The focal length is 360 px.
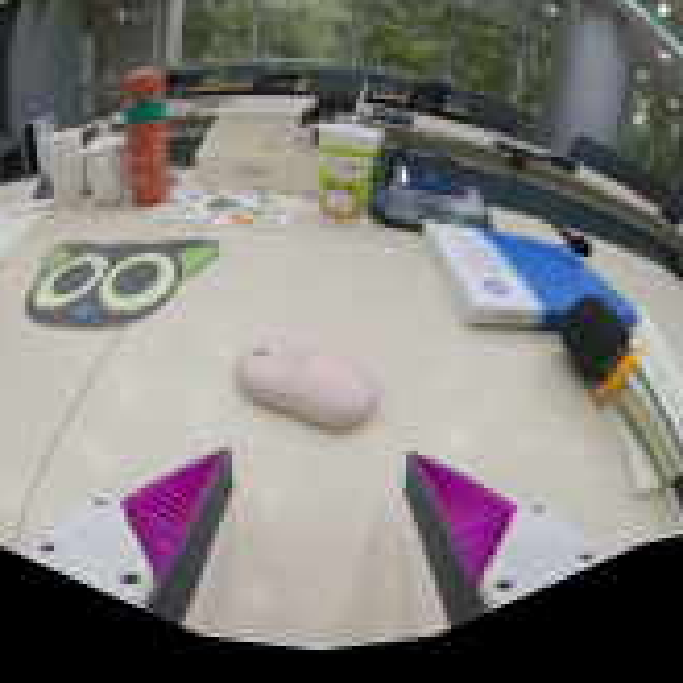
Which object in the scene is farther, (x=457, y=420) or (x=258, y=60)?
(x=258, y=60)

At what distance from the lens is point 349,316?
0.34m

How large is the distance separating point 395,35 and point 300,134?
4873mm

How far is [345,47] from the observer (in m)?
3.65

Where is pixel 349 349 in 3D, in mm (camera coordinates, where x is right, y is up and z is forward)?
(7, -7, 308)

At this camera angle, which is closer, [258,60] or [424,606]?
[424,606]

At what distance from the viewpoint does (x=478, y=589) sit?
67 millimetres

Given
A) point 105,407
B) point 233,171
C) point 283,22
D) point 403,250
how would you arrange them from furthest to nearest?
point 283,22 → point 233,171 → point 403,250 → point 105,407

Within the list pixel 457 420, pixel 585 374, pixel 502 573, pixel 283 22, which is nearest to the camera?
pixel 502 573

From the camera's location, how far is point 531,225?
25.61 inches

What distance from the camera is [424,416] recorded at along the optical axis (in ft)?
0.87

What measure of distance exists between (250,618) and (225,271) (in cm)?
33.0

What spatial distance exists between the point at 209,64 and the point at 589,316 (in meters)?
5.43

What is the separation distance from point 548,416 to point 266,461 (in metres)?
0.24

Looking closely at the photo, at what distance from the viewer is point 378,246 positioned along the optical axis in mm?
460

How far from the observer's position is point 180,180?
0.58m

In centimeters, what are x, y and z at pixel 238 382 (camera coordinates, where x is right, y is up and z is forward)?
(-7.8, -3.2, 26.5)

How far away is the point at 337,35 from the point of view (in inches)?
138.34

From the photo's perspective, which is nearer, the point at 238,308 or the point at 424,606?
the point at 424,606

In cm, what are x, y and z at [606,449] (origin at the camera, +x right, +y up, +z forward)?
(24.5, -10.2, 25.3)

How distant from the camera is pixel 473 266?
15.76 inches

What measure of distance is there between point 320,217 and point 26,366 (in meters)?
0.43

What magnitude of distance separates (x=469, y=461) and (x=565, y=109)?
13.416 ft
